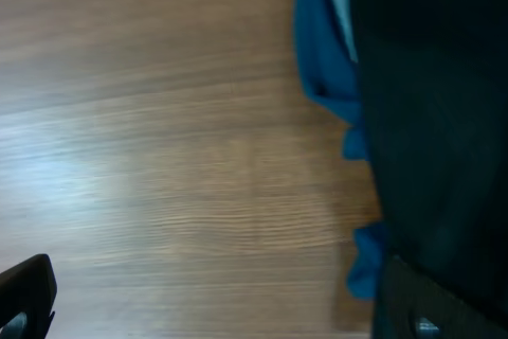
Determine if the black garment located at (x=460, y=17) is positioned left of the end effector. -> No
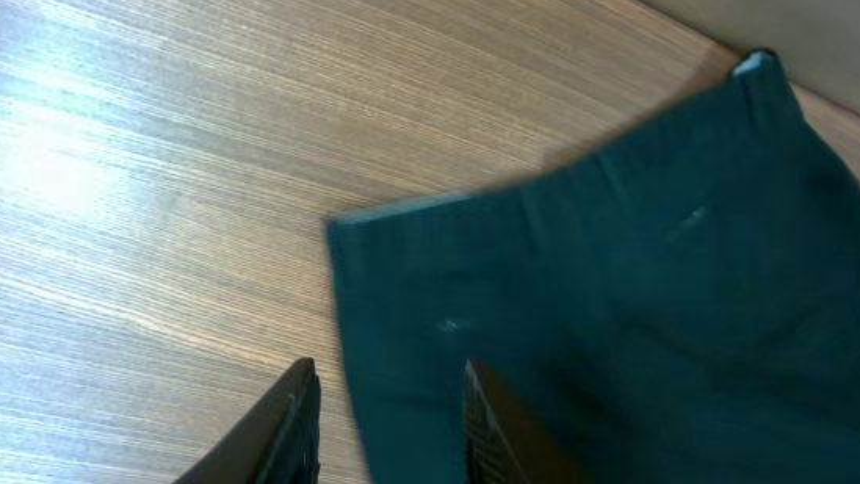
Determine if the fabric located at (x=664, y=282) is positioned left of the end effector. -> No
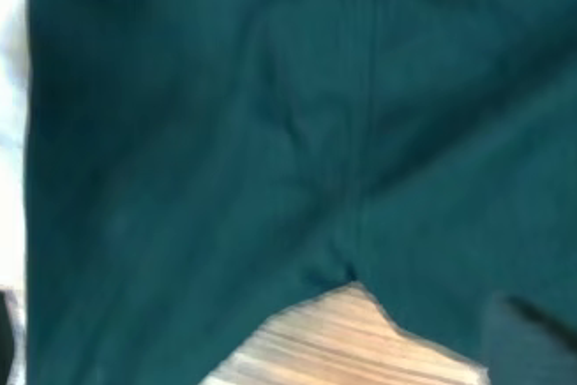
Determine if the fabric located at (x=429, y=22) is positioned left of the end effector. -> No
